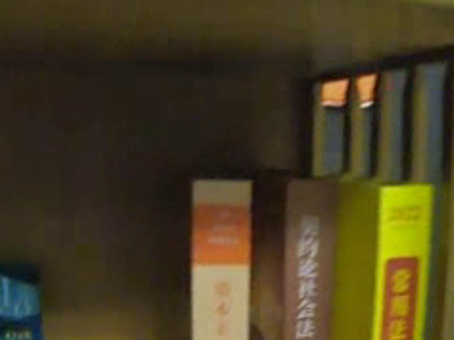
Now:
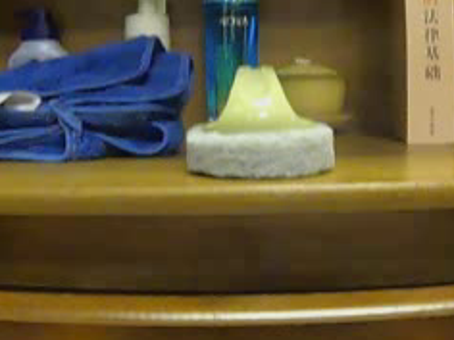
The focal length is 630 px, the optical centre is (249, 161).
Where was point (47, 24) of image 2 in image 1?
out of view
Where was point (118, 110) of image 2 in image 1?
out of view
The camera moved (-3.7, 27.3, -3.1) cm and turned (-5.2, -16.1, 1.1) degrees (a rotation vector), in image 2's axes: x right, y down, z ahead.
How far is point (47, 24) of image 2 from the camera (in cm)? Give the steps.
In image 1: out of view, so can't triangulate
Estimated depth ≈ 59.8 cm
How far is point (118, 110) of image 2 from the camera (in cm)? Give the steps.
In image 1: out of view, so can't triangulate
Estimated depth ≈ 38.5 cm
